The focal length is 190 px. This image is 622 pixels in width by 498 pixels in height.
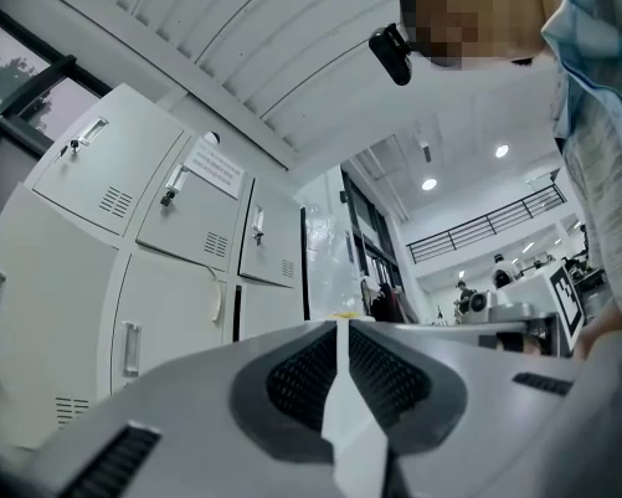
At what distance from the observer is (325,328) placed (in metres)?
0.10

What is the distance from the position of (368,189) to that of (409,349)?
5.29m

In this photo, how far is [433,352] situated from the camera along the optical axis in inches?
2.50

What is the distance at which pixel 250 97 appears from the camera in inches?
50.09

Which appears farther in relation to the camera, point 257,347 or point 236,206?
point 236,206

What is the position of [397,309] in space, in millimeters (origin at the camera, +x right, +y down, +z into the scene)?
(1007, 741, 2026)

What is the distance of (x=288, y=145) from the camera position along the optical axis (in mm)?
1727

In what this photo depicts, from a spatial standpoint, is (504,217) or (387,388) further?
(504,217)

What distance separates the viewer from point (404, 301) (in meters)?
2.22

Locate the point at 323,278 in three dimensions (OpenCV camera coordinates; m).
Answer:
(0.061, 0.150, 0.936)

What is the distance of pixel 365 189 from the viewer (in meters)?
4.86

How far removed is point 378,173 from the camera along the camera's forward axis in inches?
180.66

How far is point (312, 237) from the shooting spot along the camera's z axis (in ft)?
3.19

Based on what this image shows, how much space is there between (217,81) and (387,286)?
8.920ft

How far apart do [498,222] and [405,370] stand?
6708 mm

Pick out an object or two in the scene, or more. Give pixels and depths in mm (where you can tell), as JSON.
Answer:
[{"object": "lockers", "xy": [91, 249]}, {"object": "ajar locker door", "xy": [271, 309], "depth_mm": 591}]

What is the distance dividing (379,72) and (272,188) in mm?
1324

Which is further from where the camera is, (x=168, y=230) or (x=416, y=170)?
(x=416, y=170)
